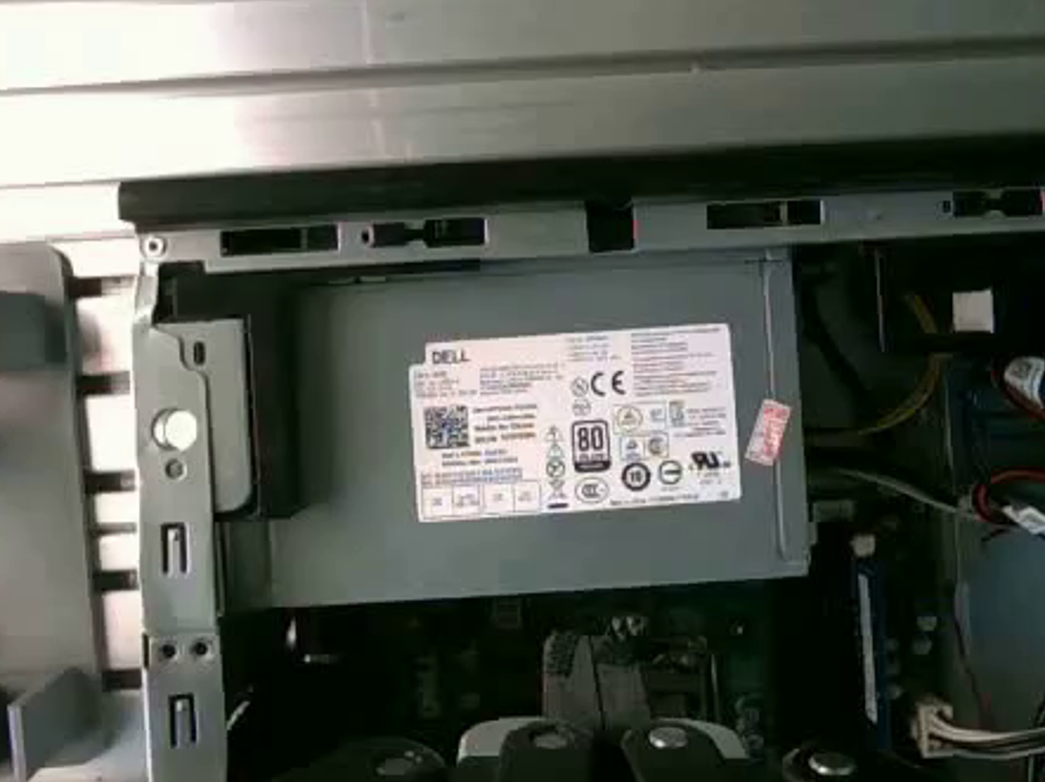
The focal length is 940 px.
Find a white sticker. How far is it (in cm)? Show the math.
Pixel: (596, 419)
Endpoints: (414, 433), (735, 412)
Size in the image = √((735 - 414)² + (433 - 412)²) = 322 px
Physical size ≈ 7.7 cm
Distance = focal length · physical size / size in the image = 940 · 7.7 / 322 = 22.5 cm
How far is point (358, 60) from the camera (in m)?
0.381
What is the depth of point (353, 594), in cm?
22.2
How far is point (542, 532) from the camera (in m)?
0.224
